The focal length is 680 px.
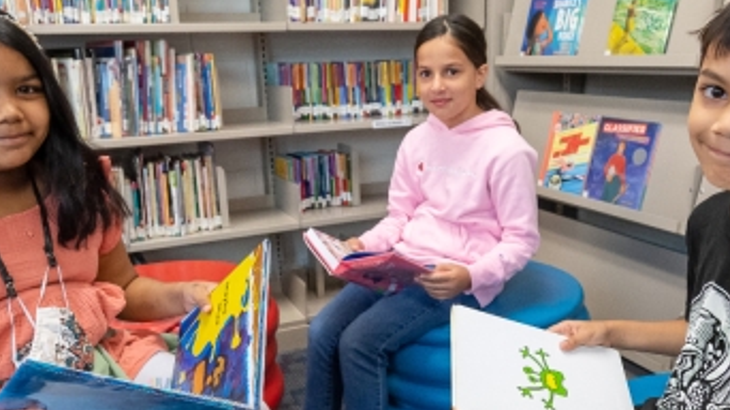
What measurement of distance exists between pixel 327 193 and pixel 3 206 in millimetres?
1646

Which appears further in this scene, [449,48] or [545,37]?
[545,37]

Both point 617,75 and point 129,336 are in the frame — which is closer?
point 129,336

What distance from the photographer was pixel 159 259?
274cm

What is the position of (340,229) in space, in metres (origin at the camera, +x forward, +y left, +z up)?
(3.05, 0.10, -0.12)

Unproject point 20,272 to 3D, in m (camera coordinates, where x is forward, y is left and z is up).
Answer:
(1.18, 0.58, -0.12)

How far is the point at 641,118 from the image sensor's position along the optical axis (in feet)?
7.18

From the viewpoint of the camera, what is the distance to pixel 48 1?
7.39ft

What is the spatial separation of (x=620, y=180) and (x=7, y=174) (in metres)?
1.78

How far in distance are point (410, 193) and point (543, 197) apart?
3.05ft

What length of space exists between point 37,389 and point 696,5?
1.93 m

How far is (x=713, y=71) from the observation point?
0.85m

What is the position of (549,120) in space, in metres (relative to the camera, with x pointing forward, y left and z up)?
(2.58, -0.71, 0.31)

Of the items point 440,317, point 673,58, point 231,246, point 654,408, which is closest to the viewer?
point 654,408

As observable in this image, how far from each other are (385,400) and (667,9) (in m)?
1.42

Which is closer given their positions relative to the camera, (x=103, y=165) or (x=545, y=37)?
(x=103, y=165)

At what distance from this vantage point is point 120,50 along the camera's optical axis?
236cm

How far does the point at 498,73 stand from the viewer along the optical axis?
2.83 metres

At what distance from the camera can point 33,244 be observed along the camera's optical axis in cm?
120

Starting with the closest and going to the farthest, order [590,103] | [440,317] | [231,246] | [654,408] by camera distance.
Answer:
[654,408], [440,317], [590,103], [231,246]

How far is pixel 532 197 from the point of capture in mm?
1685

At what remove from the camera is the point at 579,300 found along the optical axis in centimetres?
179

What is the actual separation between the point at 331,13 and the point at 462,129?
0.99 metres
